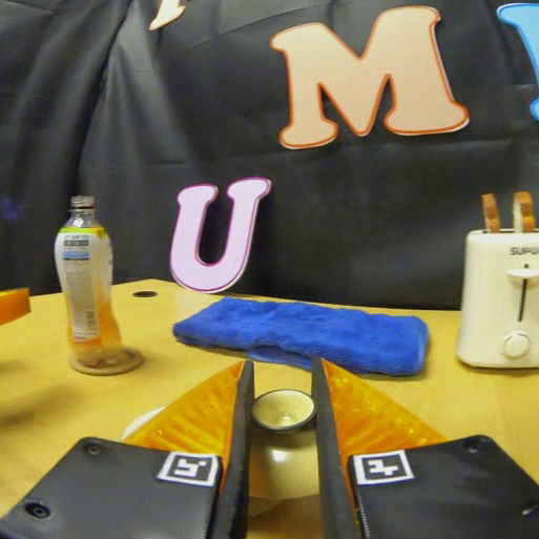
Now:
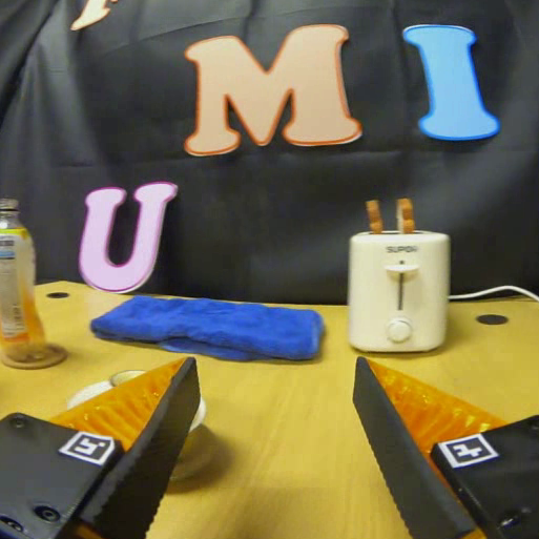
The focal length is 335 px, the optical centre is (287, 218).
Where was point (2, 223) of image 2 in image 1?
[77, 221]
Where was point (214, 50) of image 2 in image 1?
[301, 38]
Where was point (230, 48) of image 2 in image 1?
[318, 35]
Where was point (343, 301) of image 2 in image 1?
[452, 307]
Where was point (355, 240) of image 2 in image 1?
[471, 239]
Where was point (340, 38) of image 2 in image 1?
[433, 19]
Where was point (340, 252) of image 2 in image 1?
[450, 252]
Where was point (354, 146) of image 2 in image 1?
[462, 135]
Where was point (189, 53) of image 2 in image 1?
[275, 42]
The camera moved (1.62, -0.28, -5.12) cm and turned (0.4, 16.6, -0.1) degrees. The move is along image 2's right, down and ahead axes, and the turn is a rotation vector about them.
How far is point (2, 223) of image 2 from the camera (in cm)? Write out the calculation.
Same point in image 1: (77, 221)
Lens distortion: too large to triangulate
Depth: about 30.5 cm
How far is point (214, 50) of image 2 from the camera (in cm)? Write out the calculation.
Same point in image 1: (301, 38)
Lens distortion: too large to triangulate
Depth: about 71.9 cm
